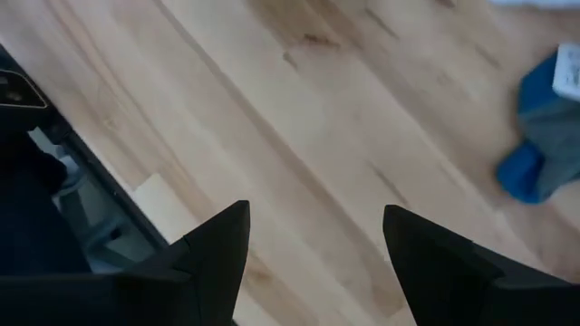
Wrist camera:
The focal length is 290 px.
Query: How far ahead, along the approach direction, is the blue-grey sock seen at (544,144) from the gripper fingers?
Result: 9.6 cm.
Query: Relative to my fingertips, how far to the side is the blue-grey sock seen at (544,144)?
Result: 16.3 cm to the right.
